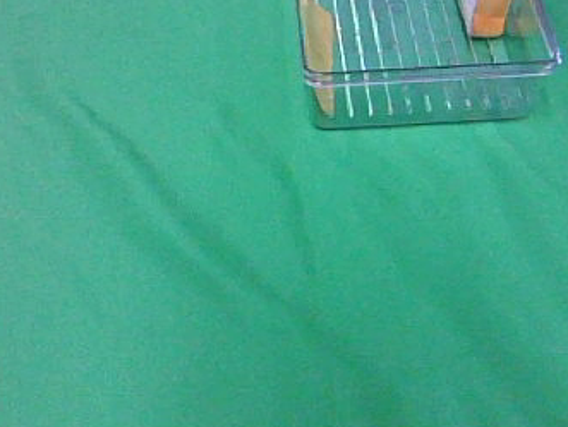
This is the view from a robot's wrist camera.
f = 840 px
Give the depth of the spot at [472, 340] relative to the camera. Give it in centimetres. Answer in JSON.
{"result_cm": 39.1}
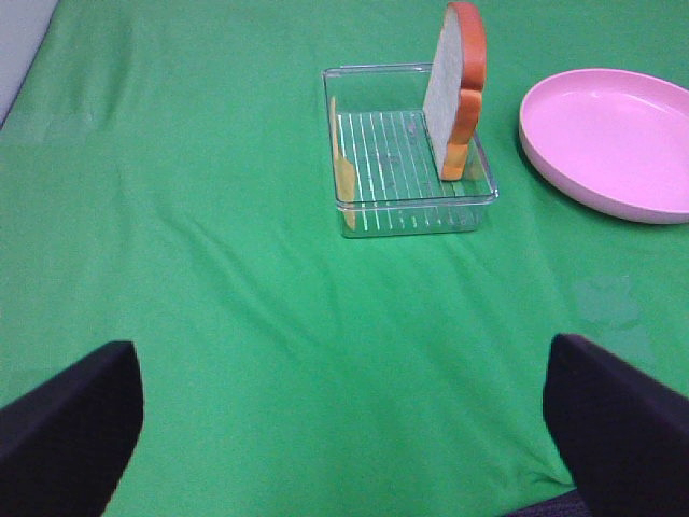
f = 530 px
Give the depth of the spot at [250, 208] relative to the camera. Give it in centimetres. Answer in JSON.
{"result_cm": 47.8}
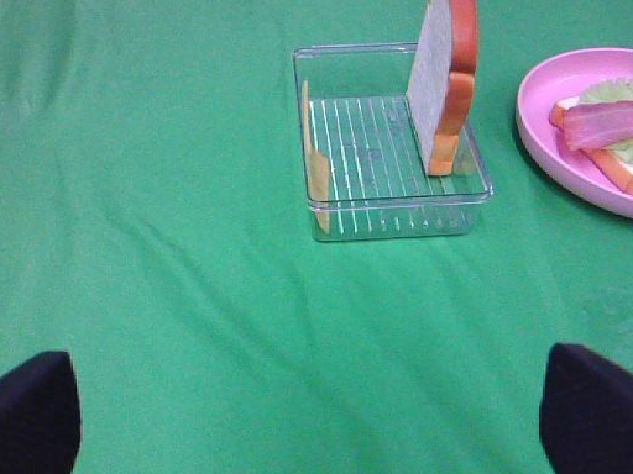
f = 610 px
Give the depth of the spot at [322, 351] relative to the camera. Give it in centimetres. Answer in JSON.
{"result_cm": 40.3}
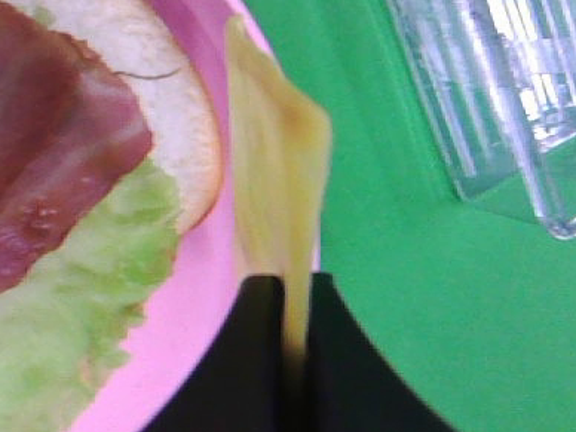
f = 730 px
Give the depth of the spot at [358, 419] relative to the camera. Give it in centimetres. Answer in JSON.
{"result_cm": 7.9}
